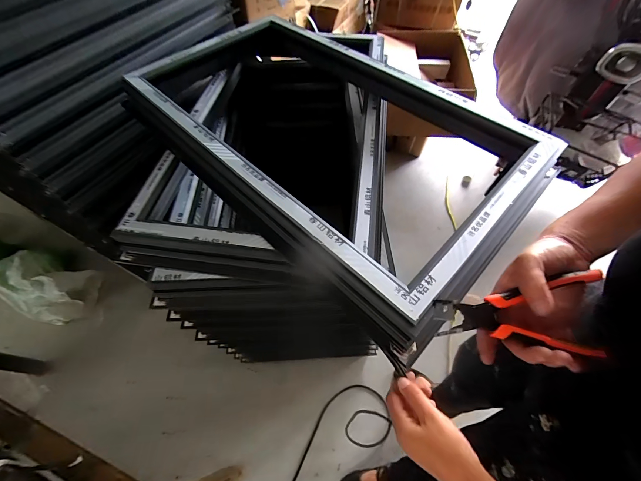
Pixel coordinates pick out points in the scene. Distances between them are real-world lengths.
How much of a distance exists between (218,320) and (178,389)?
71.4 centimetres

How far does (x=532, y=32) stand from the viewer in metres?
1.211

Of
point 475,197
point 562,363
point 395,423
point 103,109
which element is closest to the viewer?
point 562,363

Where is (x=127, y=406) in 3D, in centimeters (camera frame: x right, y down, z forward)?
(-75.0, 64.2, 112.3)

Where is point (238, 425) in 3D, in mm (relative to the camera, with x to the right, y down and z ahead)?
(-318, 713, 1118)

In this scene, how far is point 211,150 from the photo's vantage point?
0.539 m

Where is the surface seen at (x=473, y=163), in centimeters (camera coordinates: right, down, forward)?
(93.5, -47.1, 174.5)

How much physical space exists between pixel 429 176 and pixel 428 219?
30.0 cm

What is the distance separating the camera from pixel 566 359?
0.273 metres

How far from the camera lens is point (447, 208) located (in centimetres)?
166.3

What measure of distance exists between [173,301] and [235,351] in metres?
0.459

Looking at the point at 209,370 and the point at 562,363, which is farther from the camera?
the point at 209,370

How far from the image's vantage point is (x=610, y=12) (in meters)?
1.016

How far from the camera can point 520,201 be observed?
485 millimetres

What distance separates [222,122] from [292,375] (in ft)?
3.270

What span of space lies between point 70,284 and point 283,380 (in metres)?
1.002

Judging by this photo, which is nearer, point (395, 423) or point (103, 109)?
point (395, 423)

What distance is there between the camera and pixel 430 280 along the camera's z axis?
39.4 centimetres

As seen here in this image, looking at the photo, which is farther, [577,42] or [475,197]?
[475,197]

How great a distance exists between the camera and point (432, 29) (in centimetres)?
175.1

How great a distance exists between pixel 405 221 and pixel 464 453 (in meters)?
1.435

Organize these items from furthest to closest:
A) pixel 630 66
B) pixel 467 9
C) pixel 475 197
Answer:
pixel 467 9, pixel 475 197, pixel 630 66

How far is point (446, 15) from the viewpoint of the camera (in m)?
1.661
